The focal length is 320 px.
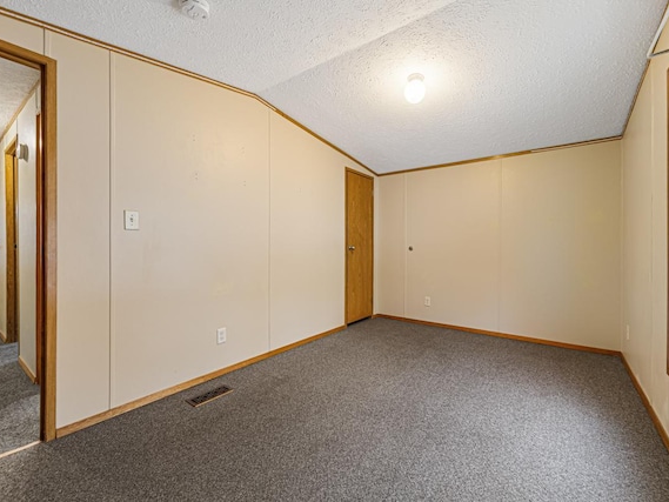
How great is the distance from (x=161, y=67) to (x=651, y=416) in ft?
12.6

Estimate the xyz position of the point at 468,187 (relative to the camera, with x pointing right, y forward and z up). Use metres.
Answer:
(1.62, 3.73, 0.76)

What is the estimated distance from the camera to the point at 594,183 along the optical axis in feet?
9.73

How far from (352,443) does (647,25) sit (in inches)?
110

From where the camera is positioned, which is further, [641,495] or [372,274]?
[372,274]

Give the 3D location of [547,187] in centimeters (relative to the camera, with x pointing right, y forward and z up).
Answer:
(224, 322, 67)

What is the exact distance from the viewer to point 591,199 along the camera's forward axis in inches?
117

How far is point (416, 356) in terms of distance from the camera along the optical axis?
9.75 feet

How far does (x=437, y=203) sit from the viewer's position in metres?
3.99

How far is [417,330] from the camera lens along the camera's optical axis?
3.84 meters

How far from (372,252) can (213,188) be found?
252 centimetres

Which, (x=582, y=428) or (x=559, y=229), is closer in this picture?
(x=582, y=428)

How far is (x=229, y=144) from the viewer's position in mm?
2644

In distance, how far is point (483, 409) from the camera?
78.7 inches

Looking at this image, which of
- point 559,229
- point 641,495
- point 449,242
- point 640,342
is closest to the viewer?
point 641,495

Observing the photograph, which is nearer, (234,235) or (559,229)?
(234,235)

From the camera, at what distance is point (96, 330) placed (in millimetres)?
1959

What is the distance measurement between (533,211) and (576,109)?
108 cm

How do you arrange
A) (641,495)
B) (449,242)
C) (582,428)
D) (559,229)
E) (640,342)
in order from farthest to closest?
(449,242), (559,229), (640,342), (582,428), (641,495)

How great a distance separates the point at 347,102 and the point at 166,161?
158 centimetres

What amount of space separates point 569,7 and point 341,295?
3164 mm

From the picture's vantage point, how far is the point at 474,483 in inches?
54.1

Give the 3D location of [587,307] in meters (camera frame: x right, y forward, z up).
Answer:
(2.51, 3.02, -0.56)
